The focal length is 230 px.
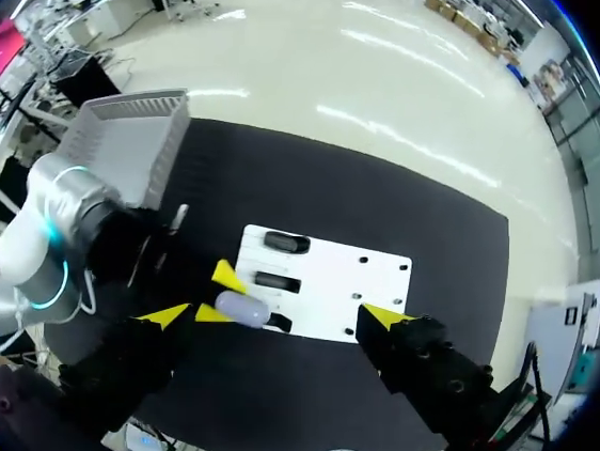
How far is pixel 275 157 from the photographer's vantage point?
1.294 feet

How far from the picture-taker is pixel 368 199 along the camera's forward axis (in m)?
0.396

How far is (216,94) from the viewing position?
4.376ft

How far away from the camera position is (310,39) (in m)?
1.589

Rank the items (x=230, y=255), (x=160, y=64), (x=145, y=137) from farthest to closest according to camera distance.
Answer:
(x=160, y=64), (x=145, y=137), (x=230, y=255)

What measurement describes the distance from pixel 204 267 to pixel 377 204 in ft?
1.020

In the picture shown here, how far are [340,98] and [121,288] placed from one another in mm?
1609

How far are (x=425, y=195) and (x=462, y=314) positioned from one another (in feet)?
0.902

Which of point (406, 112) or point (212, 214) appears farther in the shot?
point (406, 112)

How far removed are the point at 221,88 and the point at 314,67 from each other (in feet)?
2.428

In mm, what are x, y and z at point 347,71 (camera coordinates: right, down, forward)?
(408, -1253, 1499)

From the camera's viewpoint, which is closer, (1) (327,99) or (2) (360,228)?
(2) (360,228)

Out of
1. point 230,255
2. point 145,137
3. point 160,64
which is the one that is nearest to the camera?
point 230,255

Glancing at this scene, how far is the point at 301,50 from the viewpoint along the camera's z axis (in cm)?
152.7

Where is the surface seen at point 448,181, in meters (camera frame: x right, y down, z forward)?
(1.061, -0.315, 1.330)

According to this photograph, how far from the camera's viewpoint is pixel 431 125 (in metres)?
1.441

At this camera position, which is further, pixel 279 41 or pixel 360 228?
pixel 279 41

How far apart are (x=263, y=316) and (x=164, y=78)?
2.056 meters

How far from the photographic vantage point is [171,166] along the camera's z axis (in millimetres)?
365

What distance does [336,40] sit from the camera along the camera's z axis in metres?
1.622

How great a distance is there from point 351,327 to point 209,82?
5.825ft

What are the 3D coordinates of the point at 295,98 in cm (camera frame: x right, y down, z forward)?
(-2.0, -86.3, 137.1)

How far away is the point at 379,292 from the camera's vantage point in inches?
13.93
